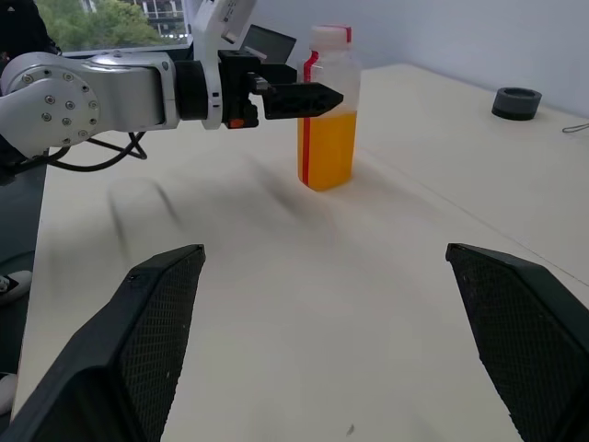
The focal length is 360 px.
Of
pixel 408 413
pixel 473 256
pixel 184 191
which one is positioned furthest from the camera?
pixel 184 191

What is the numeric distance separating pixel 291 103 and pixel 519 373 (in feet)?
0.89

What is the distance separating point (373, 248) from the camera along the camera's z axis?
0.32 m

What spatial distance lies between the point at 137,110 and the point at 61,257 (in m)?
0.15

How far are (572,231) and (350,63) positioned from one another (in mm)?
265

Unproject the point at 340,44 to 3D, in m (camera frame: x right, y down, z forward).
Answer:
(0.046, -0.168, 0.340)

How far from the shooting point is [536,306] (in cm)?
6.7

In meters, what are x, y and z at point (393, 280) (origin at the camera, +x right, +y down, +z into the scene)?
(0.080, 0.046, 0.284)

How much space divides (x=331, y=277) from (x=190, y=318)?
208mm

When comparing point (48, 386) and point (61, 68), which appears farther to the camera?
point (61, 68)

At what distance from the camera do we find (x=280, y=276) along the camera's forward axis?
0.29 meters

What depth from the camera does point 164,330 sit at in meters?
0.07

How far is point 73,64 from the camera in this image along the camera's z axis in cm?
25.2

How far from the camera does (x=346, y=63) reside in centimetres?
35.0

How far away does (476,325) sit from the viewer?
3.50 inches

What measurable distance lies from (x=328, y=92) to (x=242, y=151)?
0.633ft

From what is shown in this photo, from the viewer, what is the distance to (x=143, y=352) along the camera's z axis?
0.06m

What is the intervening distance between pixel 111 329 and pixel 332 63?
335 mm

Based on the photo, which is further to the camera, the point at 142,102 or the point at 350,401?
the point at 142,102

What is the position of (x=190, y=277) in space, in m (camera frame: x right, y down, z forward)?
(-0.025, 0.014, 0.090)

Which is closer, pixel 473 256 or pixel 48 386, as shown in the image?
pixel 48 386

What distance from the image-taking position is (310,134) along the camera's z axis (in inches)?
14.85

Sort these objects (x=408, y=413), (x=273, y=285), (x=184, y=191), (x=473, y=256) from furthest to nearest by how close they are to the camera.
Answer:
(x=184, y=191), (x=273, y=285), (x=408, y=413), (x=473, y=256)
